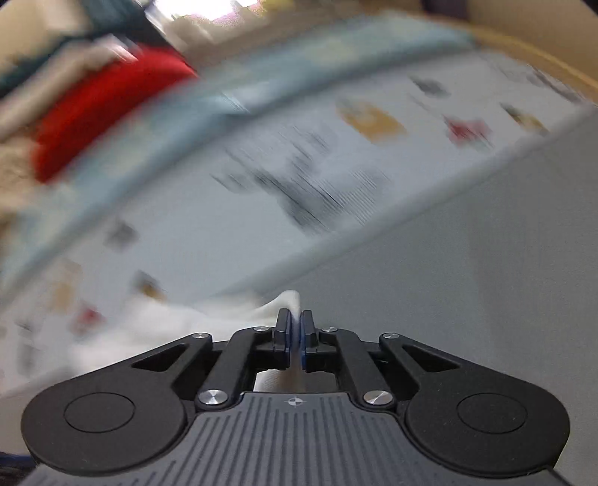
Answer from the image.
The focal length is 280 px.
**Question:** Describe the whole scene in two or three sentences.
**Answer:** A dark gripper reaches in from the bottom of the view, with its two fingers close together at a piece of white fabric. Behind it is a plain grey surface and a pale band printed with a deer and other small motifs. Farther back, out of focus, are a bluish checked strip and a pile of soft items, one of them bright red.

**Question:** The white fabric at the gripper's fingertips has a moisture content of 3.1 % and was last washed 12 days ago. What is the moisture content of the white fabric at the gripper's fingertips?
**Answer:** 3.1 %

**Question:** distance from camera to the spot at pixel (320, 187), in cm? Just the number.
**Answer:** 32.9

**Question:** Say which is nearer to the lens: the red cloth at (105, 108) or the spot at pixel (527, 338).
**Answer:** spot at pixel (527, 338)

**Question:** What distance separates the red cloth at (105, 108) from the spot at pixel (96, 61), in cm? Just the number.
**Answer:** 21.2

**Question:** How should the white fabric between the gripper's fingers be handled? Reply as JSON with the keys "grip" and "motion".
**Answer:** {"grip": "pinch a fold of the fabric gently but firmly between the fingertips", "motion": "lift slowly and avoid tugging so it does not stretch or snag"}

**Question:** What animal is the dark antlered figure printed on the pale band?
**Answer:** A deer

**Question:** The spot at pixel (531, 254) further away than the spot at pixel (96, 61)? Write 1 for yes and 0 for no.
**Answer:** 0

